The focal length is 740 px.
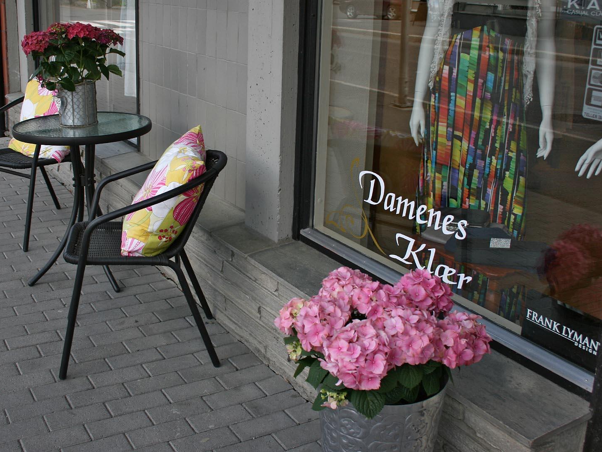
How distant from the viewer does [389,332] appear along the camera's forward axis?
207cm

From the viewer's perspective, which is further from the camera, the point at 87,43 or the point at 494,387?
the point at 87,43

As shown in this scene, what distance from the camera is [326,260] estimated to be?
332 centimetres

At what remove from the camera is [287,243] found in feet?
11.5

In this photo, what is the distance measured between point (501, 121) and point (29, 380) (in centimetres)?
217

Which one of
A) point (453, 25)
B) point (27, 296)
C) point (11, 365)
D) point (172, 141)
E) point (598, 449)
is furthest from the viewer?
point (172, 141)

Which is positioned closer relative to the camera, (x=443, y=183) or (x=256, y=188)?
(x=443, y=183)

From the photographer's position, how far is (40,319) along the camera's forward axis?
3645 mm

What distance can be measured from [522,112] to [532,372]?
0.86 m

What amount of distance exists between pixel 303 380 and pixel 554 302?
108 cm

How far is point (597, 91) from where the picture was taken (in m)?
2.20

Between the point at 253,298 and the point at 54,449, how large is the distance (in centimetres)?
110

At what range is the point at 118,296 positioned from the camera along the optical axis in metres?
3.94

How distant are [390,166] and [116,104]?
11.3 ft

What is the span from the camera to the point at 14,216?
5.19 m

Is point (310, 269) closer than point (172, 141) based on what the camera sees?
Yes

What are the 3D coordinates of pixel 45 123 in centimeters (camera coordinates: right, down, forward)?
(-147, -59, 419)

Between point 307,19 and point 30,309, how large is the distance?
2020 millimetres

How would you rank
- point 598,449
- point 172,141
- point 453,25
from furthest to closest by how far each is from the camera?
point 172,141
point 453,25
point 598,449

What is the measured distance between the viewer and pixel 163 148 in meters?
4.94

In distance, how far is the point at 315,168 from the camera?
343 cm

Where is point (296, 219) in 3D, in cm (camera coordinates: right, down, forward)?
(-2, -3, 352)

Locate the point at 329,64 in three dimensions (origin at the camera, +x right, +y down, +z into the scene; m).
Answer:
(0.13, -0.72, 3.31)
